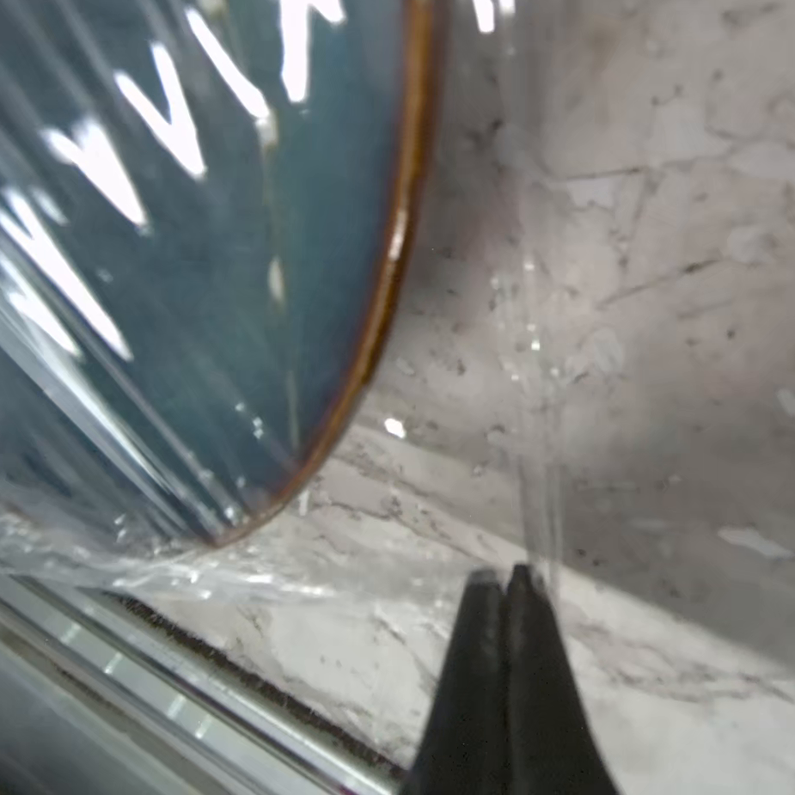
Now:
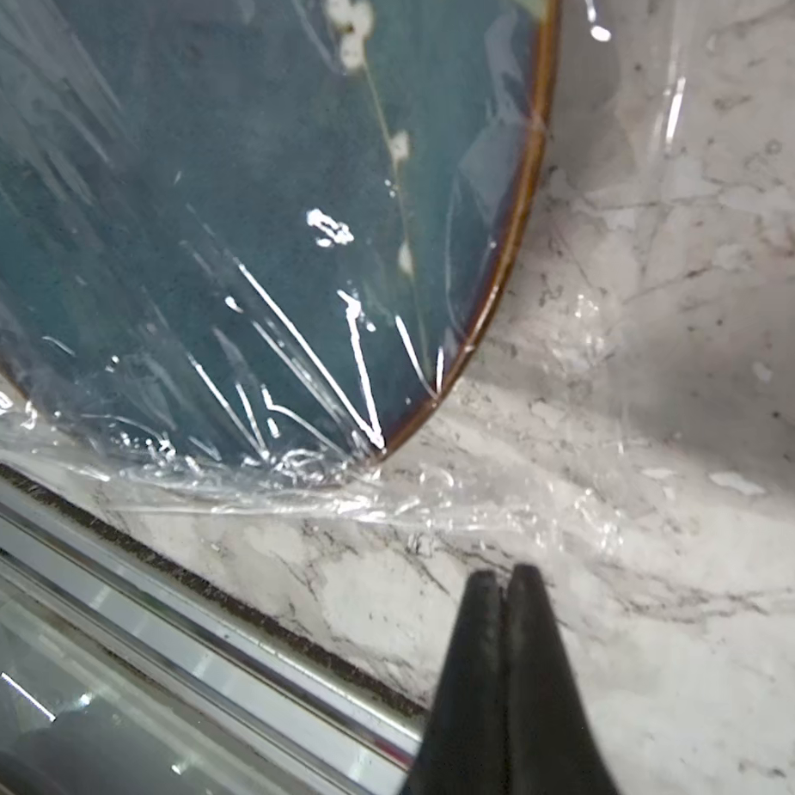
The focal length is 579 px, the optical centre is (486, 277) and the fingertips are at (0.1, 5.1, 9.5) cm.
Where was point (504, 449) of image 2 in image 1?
[455, 487]
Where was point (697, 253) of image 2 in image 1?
[699, 238]
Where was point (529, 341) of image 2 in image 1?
[479, 355]
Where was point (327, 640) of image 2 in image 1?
[279, 679]
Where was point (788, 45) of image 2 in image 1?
out of view
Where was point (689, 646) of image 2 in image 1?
[692, 727]
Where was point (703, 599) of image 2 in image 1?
[709, 676]
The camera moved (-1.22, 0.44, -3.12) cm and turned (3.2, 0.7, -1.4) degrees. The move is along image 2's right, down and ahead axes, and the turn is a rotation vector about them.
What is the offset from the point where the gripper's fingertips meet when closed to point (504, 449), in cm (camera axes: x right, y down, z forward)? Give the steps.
In image 1: (455, 487)
Lens distortion: small
With the camera's turn undone = (455, 487) rotated by (-3.2, -0.7, 1.4) degrees = (441, 524)
Shift in y = 524 - 449 = 75 px
Pixels from centre = 524 - 277 = 247 px
Depth = (focal length · move down - pixels from centre · move ahead) / shift = (579 · 0.44 - 247 · (-3.12)) / 75 = (254.76 - (-770.64)) / 75 = 1025.4 / 75 = 13.7 cm
Right of the camera ≈ 0.4 cm
Down from the camera ≈ 3.8 cm
Offset = (right, down, depth) - fingertips = (0.4, 3.8, 13.7) - (0.1, 5.1, 9.5) = (0.3, -1.3, 4.2) cm
Between the fingers? no
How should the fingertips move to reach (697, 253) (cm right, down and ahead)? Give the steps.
In image 1: (699, 238)
Lens distortion: small
With the camera's turn undone = (699, 238) rotated by (-3.2, -0.7, 1.4) degrees = (691, 276)
Shift in y = 276 - 253 = 23 px
Pixels from centre = 276 - 277 = -1 px
Depth = (focal length · move down - pixels from centre · move ahead) / shift = (579 · 0.44 - (-1) · (-3.12)) / 23 = (254.76 - 3.12) / 23 = 251.64 / 23 = 10.9 cm
Right of the camera = (x - centre x) · depth / focal length = (697 - 486) · 10.9 / 579 = 4.0 cm
Down from the camera = (y - centre y) · depth / focal length = (253 - 277) · 10.9 / 579 = -0.5 cm
Offset = (right, down, depth) - fingertips = (4.0, -0.5, 10.9) - (0.1, 5.1, 9.5) = (3.9, -5.6, 1.4) cm
Between the fingers? no
